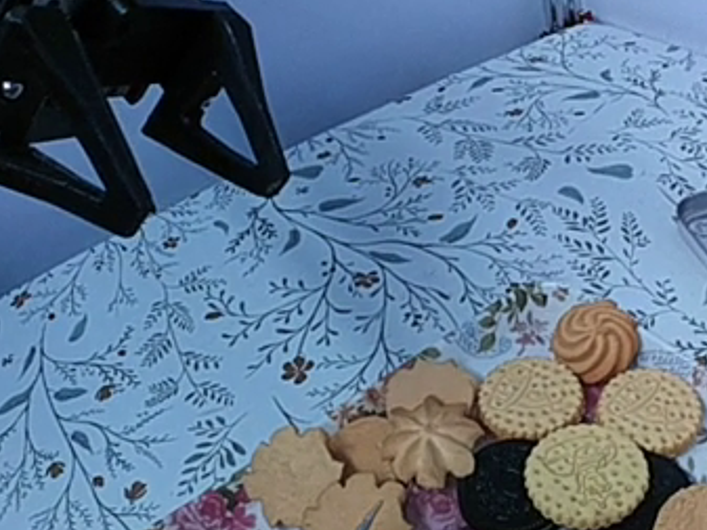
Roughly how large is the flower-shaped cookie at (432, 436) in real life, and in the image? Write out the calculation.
Real size ≈ 3.5 cm
Edge pixels: (421, 484), (440, 403)
Size in pixels = √((440 - 421)² + (484 - 403)²) = 83 px
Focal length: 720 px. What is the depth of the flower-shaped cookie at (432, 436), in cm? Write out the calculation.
Depth = focal length · real size / size in pixels = 720 · 3.5 / 83 = 30.4 cm
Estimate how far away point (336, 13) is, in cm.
60.4
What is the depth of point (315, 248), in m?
0.454
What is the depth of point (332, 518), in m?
0.272
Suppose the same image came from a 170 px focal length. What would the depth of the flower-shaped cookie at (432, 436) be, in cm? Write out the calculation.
Depth = focal length · real size / size in pixels = 170 · 3.5 / 83 = 7.2 cm
